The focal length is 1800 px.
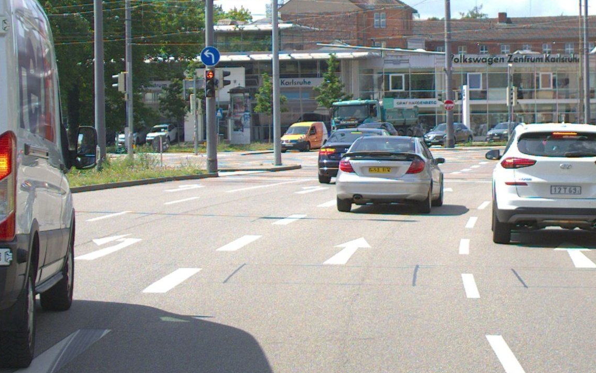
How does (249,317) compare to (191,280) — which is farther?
(191,280)

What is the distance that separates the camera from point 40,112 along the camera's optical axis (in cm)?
1101

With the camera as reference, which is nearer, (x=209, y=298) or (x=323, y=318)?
(x=323, y=318)

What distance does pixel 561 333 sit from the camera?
13759mm

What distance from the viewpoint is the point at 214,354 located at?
1239cm

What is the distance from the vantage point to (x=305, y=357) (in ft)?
39.9

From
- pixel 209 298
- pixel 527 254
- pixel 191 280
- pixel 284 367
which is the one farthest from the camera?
pixel 527 254

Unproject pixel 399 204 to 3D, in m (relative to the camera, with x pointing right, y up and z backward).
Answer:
(1.95, -0.34, -34.55)

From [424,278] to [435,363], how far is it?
686 cm

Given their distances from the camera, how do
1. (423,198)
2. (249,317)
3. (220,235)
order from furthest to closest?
(423,198) → (220,235) → (249,317)

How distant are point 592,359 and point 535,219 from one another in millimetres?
11276

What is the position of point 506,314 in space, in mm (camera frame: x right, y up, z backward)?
(1754, -1071, -15147)

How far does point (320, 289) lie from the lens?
17226 millimetres

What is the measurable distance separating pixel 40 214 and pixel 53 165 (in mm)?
901

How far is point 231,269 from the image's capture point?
64.3 ft

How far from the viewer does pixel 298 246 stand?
76.7 ft

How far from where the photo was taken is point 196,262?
2038 cm

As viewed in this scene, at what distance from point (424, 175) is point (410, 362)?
19.6 metres

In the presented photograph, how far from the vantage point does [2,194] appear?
32.7ft

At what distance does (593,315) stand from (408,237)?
10498 mm

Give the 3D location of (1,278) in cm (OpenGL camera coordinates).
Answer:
(-163, -50, -990)

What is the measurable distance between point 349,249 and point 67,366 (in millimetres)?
11428
